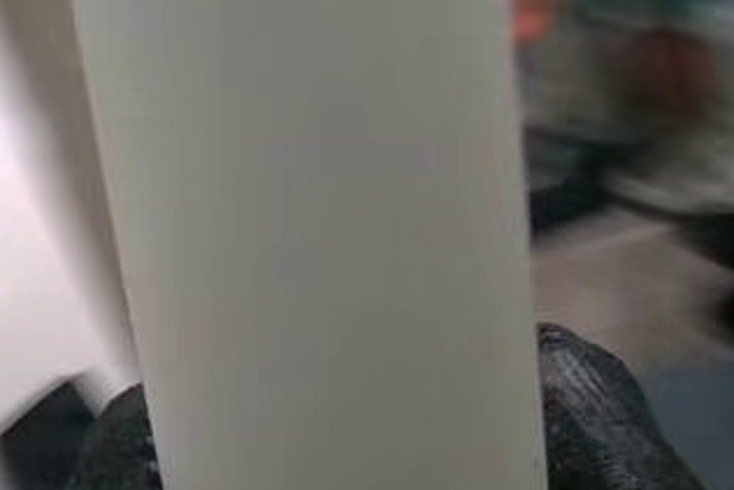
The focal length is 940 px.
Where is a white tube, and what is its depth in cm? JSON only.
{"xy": [293, 3], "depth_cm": 5.5}
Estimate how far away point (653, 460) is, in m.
0.067
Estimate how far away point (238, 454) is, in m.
0.061
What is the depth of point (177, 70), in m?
0.057
